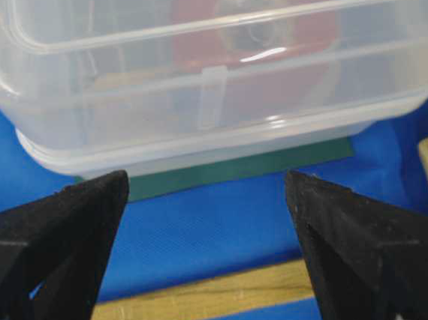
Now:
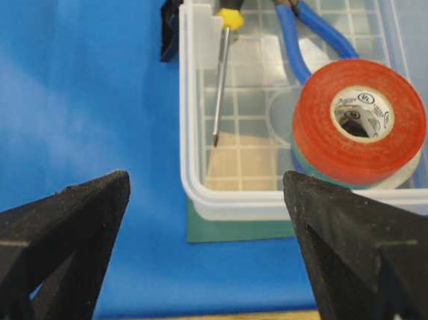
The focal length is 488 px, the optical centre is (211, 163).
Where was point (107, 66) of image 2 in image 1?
out of view
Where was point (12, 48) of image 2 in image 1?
out of view
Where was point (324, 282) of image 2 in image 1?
on the gripper
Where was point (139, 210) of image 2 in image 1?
[16, 184]
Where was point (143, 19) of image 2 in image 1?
out of view
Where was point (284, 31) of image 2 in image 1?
out of view
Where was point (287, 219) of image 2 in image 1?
[195, 165]
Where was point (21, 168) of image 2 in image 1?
out of view
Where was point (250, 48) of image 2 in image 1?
out of view
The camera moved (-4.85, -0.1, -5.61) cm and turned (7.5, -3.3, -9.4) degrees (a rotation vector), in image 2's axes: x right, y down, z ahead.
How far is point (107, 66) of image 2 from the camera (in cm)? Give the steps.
In image 1: out of view, so can't triangulate
Depth ≈ 37.8 cm
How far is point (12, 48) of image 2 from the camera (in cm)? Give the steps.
In image 1: out of view, so can't triangulate
Depth ≈ 38.2 cm
